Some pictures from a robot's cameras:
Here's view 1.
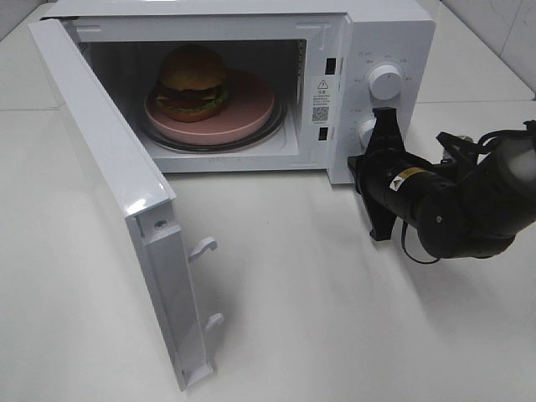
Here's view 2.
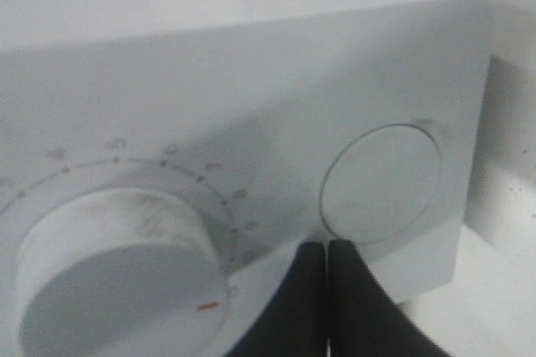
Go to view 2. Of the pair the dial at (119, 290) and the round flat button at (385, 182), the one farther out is the round flat button.
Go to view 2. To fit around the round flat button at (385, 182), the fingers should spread 3.4 centimetres.
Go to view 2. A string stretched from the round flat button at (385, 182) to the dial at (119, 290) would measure 6.5 centimetres.
